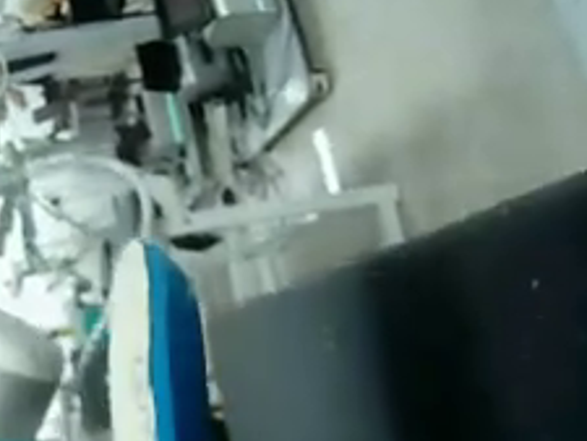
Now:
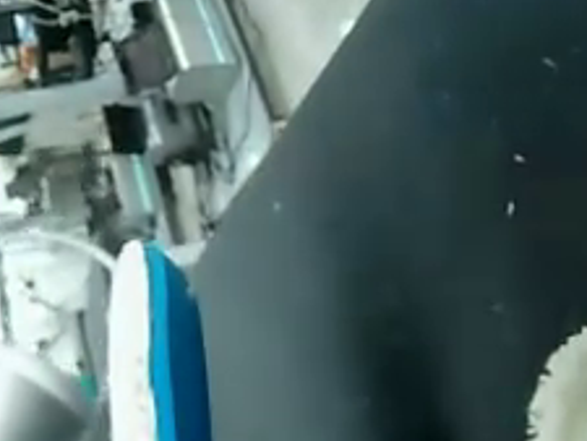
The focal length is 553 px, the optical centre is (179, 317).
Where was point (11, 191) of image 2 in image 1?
[39, 116]
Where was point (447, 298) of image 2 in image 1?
out of view
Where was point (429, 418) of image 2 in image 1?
out of view
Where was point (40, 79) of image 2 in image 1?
[71, 13]
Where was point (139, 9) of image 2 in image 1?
out of view
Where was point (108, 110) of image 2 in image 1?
[141, 49]
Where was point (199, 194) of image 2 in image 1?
[232, 133]
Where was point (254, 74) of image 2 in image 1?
[294, 23]
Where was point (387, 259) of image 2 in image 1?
out of view
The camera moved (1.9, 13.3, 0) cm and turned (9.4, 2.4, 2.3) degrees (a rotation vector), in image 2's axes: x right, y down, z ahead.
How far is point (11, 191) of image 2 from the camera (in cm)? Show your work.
In image 1: (39, 116)
Lens distortion: too large to triangulate
Depth: about 387.8 cm
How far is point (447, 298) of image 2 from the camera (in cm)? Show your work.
In image 1: out of view, so can't triangulate
Depth: about 20.5 cm
